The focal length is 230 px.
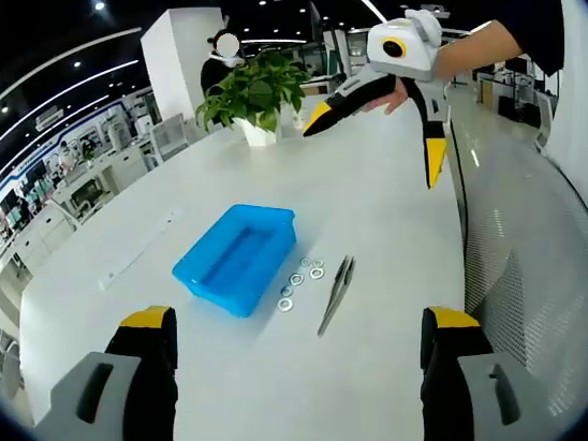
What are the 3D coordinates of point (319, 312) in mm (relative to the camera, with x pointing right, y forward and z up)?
(29, 250, -109)

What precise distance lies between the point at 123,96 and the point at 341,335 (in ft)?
20.99

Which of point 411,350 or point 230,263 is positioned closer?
point 411,350

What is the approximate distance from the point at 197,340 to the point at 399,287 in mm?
262

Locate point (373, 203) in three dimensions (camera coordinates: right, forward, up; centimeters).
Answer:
(14.5, 39.2, 3.0)

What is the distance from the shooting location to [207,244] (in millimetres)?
333

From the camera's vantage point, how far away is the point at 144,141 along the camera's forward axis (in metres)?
2.19

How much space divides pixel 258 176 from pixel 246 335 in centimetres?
42.4

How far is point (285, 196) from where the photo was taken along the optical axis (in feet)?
1.54

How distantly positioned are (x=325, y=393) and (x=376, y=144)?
62.2 centimetres

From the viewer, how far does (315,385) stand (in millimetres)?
180

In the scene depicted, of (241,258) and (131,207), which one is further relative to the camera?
(131,207)

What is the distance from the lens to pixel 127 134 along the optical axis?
8.171ft

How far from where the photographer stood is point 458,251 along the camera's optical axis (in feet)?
0.85

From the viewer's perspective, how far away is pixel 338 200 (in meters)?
0.42

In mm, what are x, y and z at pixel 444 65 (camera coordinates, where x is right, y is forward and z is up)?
(189, 186, 190)

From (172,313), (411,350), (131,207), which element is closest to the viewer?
(172,313)

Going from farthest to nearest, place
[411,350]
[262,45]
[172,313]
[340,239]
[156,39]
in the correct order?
[262,45], [156,39], [340,239], [411,350], [172,313]

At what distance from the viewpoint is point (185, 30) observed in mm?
2059

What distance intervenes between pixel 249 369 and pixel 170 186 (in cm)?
67.4

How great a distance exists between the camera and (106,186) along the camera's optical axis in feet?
7.46

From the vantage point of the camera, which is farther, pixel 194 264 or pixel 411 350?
pixel 194 264

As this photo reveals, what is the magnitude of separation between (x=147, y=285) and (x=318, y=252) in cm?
30.4
